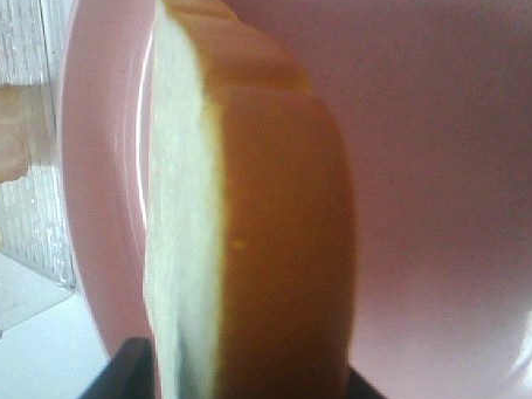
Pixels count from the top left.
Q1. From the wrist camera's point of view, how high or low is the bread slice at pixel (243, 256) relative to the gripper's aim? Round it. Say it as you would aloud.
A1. Four centimetres up.

